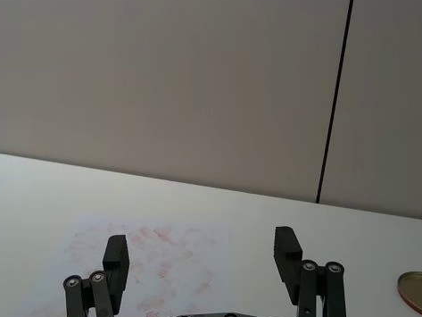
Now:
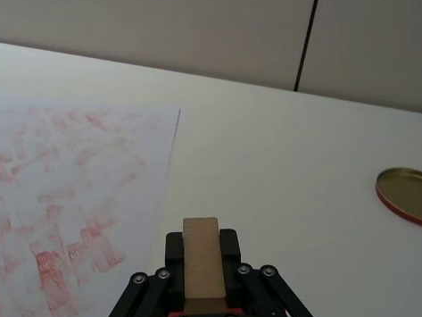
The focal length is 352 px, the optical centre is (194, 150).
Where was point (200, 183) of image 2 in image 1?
[259, 289]
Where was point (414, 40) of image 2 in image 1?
[408, 162]
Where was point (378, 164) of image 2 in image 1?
[397, 267]
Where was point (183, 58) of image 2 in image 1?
[222, 176]
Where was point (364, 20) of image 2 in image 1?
[367, 148]
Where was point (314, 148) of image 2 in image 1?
[342, 255]
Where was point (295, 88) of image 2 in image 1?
[317, 200]
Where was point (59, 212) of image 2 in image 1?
out of view
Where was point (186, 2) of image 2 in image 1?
[225, 135]
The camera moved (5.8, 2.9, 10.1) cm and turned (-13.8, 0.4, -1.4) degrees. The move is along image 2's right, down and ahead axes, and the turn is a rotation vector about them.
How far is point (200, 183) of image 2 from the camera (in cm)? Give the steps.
Match in image 1: (259, 289)
Lens distortion: small
With the camera's turn undone = (259, 289) rotated by (13.8, -0.4, 1.4) degrees = (250, 199)
Disparity in x = 250 - 200 = 50 px
Pixels from centre = 250 - 194 = 56 px
Depth = (focal length · move right - pixels from centre · move ahead) / disparity = (352 · 5.8 - 56 · 10.1) / 50 = (2041.6 - 565.6) / 50 = 1476 / 50 = 29.5 cm
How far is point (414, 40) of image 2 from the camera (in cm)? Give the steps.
Match in image 1: (408, 162)
Lens distortion: small
With the camera's turn undone = (408, 162) rotated by (13.8, -0.4, 1.4) degrees = (409, 82)
Disparity in y = 82 - 40 = 42 px
Pixels from centre = 82 - 150 = -68 px
Depth = (focal length · move down - pixels from centre · move ahead) / disparity = (352 · 2.9 - (-68) · 10.1) / 42 = (1020.8 - (-686.8)) / 42 = 1707.6 / 42 = 40.7 cm
